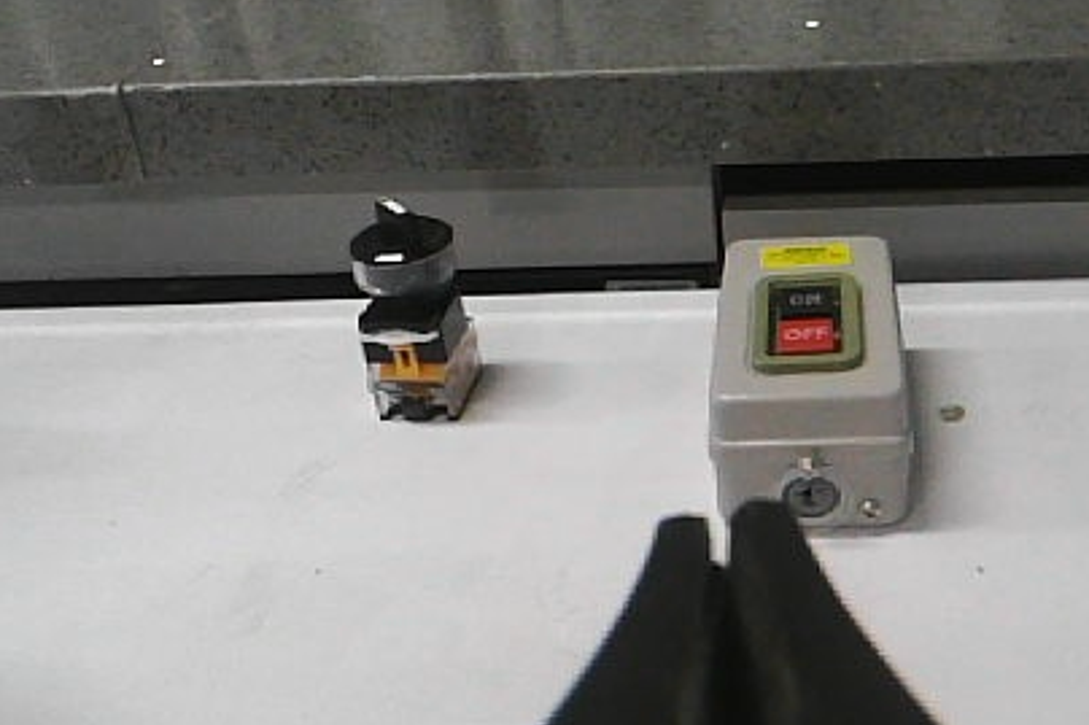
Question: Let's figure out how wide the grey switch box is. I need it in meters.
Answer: 0.055

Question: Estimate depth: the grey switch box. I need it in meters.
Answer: 0.374

